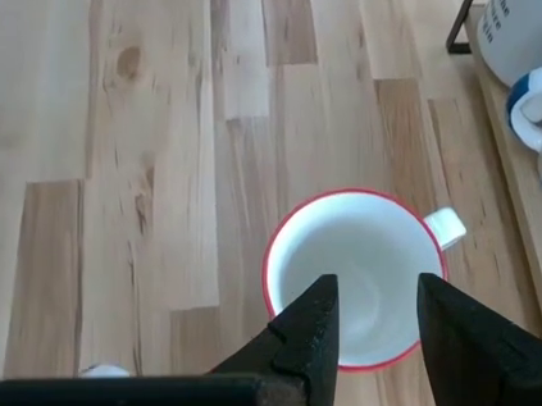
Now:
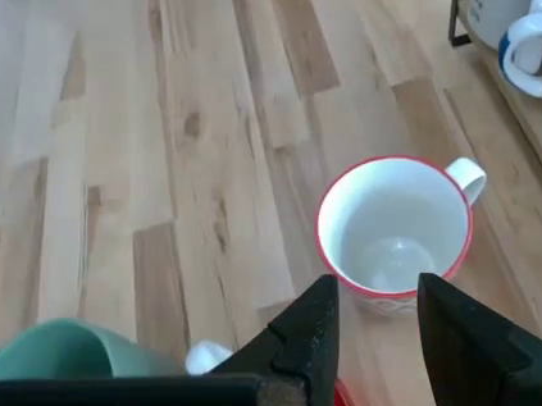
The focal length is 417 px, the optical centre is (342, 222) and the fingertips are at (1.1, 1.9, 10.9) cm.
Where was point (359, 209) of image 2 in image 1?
[320, 231]
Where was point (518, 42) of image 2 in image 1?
[537, 92]
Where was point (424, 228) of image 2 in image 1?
[382, 267]
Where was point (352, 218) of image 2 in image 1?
[309, 239]
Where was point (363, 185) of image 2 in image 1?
[334, 210]
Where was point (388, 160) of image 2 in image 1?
[365, 193]
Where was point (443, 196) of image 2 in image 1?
[416, 246]
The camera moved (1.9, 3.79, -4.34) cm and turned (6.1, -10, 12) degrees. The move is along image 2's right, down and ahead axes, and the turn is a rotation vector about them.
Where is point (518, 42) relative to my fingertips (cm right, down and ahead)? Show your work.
In image 1: (537, 92)
Lens distortion: small
With the camera's turn undone = (537, 92) rotated by (-6.1, 10, -12) degrees = (595, 82)
Parallax in x = 595 − 518 = 77 px
Pixels from centre = 595 − 342 = 253 px
Depth = (focal length × move right − pixels from centre × move ahead) ÷ parallax = (417 × 1.9 − 253 × (-4.34)) ÷ 77 = (792.3 − (-1098.02)) ÷ 77 = 1890.32 ÷ 77 = 24.5 cm
Right of the camera = (x − centre x) × depth ÷ focal length = (518 − 342) × 24.5 ÷ 417 = 10.3 cm
Down from the camera = (y − centre y) × depth ÷ focal length = (42 − 222) × 24.5 ÷ 417 = -10.6 cm
Offset = (right, down, depth) − fingertips = (10.3, -10.6, 24.5) − (1.1, 1.9, 10.9) = (9.2, -12.5, 13.6) cm
Between the fingers? no
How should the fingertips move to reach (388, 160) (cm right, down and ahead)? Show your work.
In image 1: (365, 193)
Lens distortion: small
With the camera's turn undone = (365, 193) rotated by (-6.1, 10, -12) degrees = (437, 225)
Parallax in y = 225 − 160 = 65 px
Pixels from centre = 225 − 222 = 3 px
Depth = (focal length × move down − pixels from centre × move ahead) ÷ parallax = (417 × 3.79 − 3 × (-4.34)) ÷ 65 = (1580.43 − (-13.02)) ÷ 65 = 1593.45 ÷ 65 = 24.5 cm
Right of the camera = (x − centre x) × depth ÷ focal length = (388 − 342) × 24.5 ÷ 417 = 2.7 cm
Down from the camera = (y − centre y) × depth ÷ focal length = (160 − 222) × 24.5 ÷ 417 = -3.6 cm
Offset = (right, down, depth) − fingertips = (2.7, -3.6, 24.5) − (1.1, 1.9, 10.9) = (1.6, -5.5, 13.6) cm
Between the fingers? no
